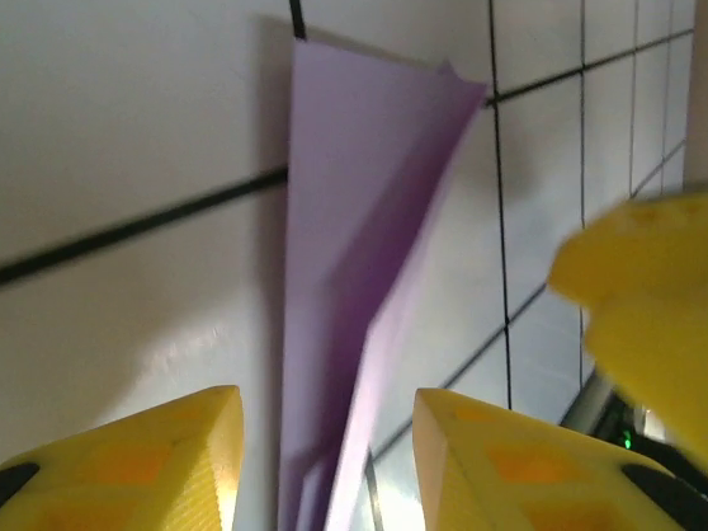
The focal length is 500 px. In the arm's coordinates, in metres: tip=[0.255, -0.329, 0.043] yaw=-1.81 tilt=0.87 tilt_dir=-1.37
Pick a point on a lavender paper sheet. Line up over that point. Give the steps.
Lavender paper sheet: at (378, 125)
Where the gripper would land: (223, 365)
Gap right in the image: about 0.054 m
Gap up in the image: about 0.057 m
Image right, in the arm's axes = (cos(yaw), sin(yaw)) = (cos(-1.81), sin(-1.81)) = (-0.237, -0.972)
Image up, in the arm's axes = (-sin(yaw), cos(yaw)) = (0.972, -0.237)
Move = gap right * image right + gap up * image up = 0.054 * (-0.237, -0.972) + 0.057 * (0.972, -0.237) = (0.043, -0.066) m
Goal = tip + move = (0.255, -0.329) + (0.043, -0.066) = (0.298, -0.395) m
Length of the move = sqrt(0.043^2 + (-0.066)^2) = 0.079 m
Lined up already (within 0.02 m)? 0.079 >= 0.02, so no
